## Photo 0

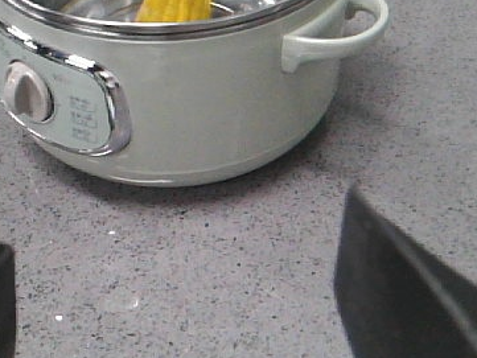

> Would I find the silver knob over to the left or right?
left
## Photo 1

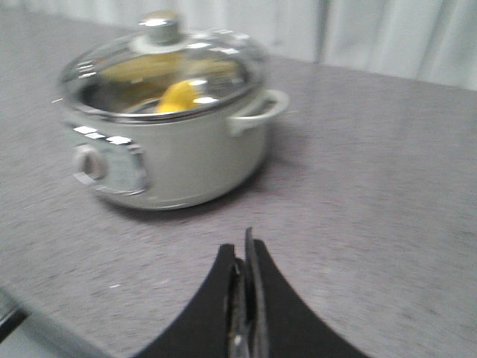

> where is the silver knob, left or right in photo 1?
left
